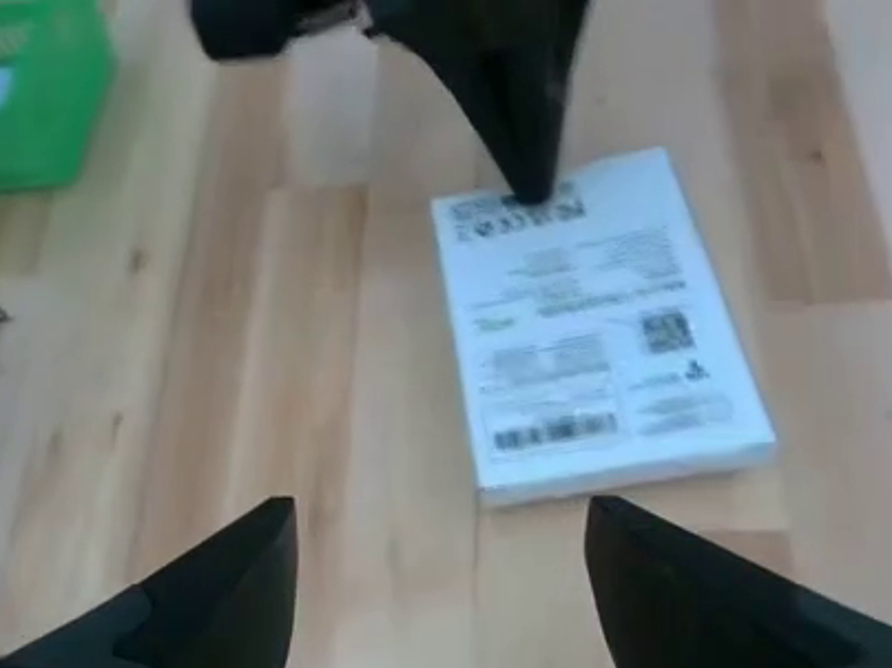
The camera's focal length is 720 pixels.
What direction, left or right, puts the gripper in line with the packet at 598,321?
Right
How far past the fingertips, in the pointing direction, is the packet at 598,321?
5.6 in
